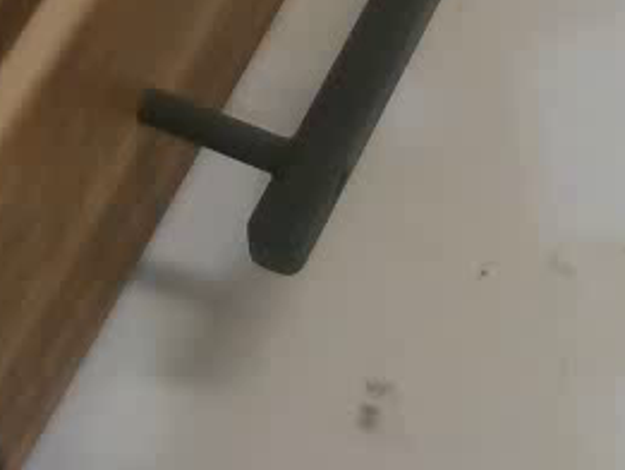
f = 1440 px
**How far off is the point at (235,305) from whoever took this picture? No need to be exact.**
Looks like 42 centimeters.

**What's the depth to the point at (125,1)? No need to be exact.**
Close to 35 centimeters.

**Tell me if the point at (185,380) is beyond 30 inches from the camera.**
No.

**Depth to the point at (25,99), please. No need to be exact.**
I'd say 32 centimeters.

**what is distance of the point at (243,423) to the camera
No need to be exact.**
About 40 centimeters from the camera.

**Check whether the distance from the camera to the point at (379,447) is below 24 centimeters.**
No.

